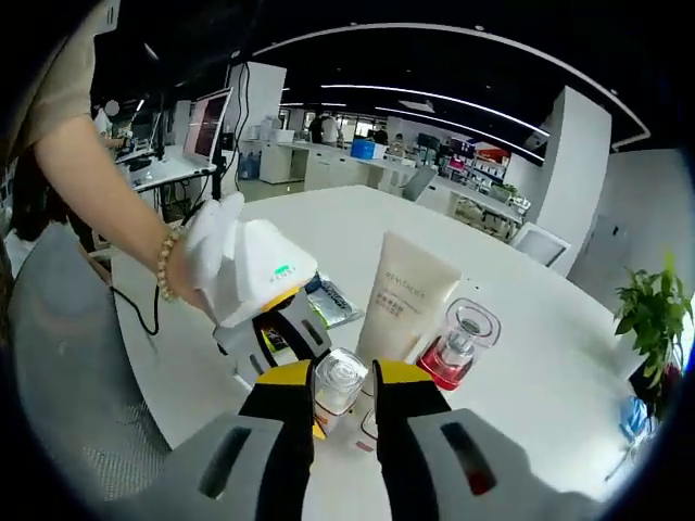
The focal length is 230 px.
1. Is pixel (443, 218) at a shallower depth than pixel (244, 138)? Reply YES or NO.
YES
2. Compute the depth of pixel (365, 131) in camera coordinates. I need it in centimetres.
486 cm
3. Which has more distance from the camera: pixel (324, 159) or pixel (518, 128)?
Pixel (518, 128)
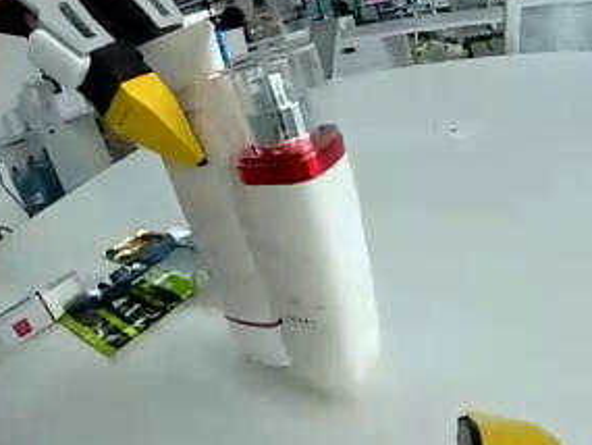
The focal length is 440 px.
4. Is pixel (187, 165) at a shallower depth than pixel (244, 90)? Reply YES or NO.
NO
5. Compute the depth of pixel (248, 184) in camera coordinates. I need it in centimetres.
17 cm
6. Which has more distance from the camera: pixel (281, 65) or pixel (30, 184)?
Pixel (30, 184)
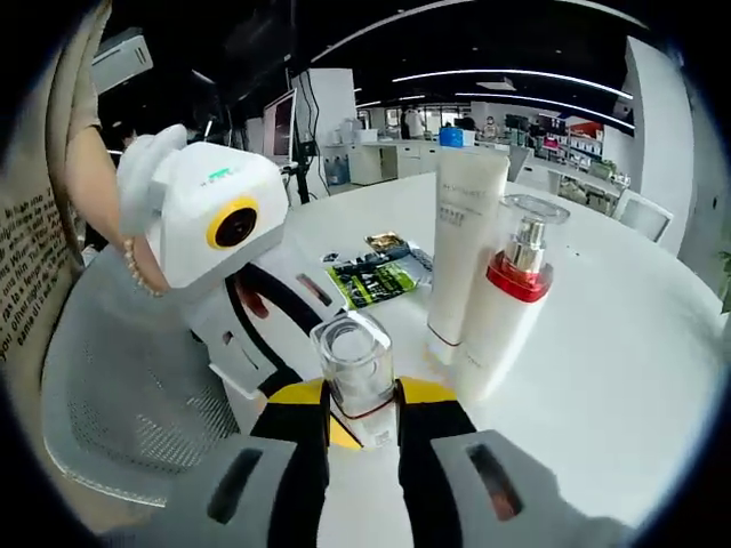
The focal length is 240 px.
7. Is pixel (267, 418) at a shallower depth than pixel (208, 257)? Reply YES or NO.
YES
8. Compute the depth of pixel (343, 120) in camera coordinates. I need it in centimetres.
397 cm
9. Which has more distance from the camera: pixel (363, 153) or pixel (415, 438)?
Pixel (363, 153)
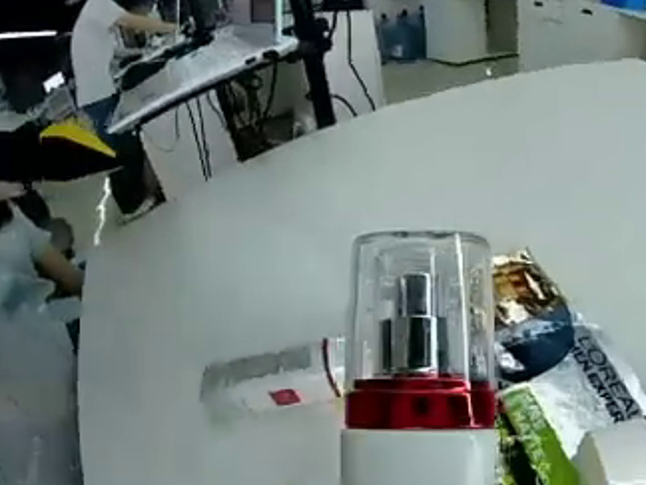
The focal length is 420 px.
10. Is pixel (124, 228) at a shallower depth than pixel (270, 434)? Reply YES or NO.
NO
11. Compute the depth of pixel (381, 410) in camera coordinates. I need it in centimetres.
9 cm
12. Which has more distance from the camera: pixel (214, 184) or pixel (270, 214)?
Pixel (214, 184)
